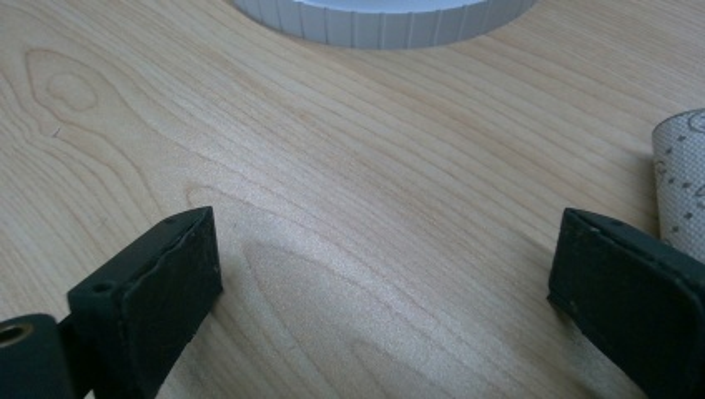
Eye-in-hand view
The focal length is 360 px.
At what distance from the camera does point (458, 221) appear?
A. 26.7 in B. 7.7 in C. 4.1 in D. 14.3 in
C

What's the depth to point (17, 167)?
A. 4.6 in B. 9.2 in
A

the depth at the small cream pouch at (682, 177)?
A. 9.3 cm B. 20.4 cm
A

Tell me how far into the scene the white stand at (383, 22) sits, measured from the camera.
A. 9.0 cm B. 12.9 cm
B

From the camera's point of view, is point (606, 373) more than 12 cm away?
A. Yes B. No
B

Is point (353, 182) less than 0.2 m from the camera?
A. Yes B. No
A

